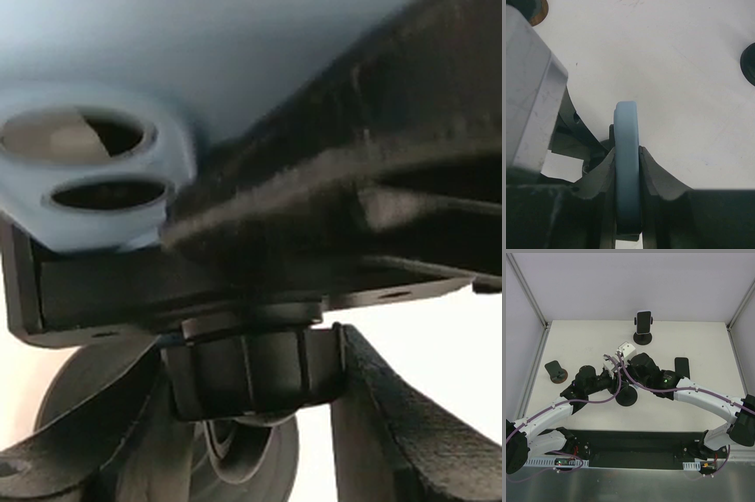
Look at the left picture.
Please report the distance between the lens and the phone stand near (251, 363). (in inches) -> 4.5 in.
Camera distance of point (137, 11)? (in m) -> 0.061 m.
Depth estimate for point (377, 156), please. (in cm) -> 6.2 cm.
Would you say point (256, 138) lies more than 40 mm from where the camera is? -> Yes.
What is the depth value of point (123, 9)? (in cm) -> 6.1 cm.
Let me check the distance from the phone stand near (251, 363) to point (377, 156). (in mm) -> 61 mm.
